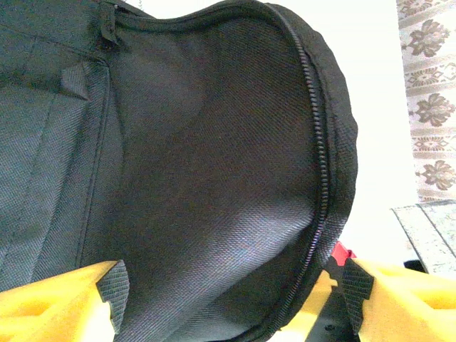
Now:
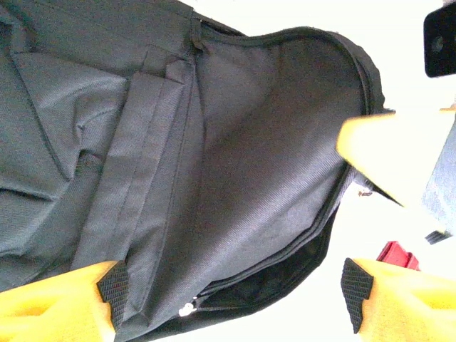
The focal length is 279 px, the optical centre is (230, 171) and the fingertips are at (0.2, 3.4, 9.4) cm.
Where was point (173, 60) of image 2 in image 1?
[72, 62]
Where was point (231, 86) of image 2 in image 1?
[158, 92]
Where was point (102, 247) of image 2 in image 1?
out of view
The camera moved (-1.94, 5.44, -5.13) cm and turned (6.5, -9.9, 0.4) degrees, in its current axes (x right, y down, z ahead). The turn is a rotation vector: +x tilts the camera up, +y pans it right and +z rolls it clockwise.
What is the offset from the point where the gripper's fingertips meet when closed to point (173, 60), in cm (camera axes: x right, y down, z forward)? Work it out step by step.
In image 1: (72, 62)
Lens distortion: small
With the camera's turn undone = (72, 62) rotated by (-6.5, 9.9, -0.4) degrees = (134, 105)
Shift in y = 105 − 60 = 45 px
Pixels from centre = 105 − 171 = -66 px
Depth = (focal length × move down − pixels from centre × move ahead) ÷ shift = (279 × 5.44 − (-66) × (-5.13)) ÷ 45 = (1517.76 − 338.58) ÷ 45 = 1179.18 ÷ 45 = 26.2 cm
Right of the camera = (x − centre x) × depth ÷ focal length = (173 − 230) × 26.2 ÷ 279 = -5.4 cm
Down from the camera = (y − centre y) × depth ÷ focal length = (60 − 171) × 26.2 ÷ 279 = -10.4 cm
Offset = (right, down, depth) − fingertips = (-5.4, -10.4, 26.2) − (0.2, 3.4, 9.4) = (-5.6, -13.8, 16.8) cm
Between the fingers? no
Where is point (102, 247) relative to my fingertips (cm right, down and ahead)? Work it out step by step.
In image 1: out of view, so can't triangulate
Depth ≈ 20.7 cm
Right of the camera = (x − centre x) × depth ÷ focal length = (102 − 230) × 20.7 ÷ 279 = -9.5 cm
Down from the camera = (y − centre y) × depth ÷ focal length = (247 − 171) × 20.7 ÷ 279 = 5.6 cm
Offset = (right, down, depth) − fingertips = (-9.5, 5.6, 20.7) − (0.2, 3.4, 9.4) = (-9.7, 2.2, 11.3) cm
Between the fingers? no
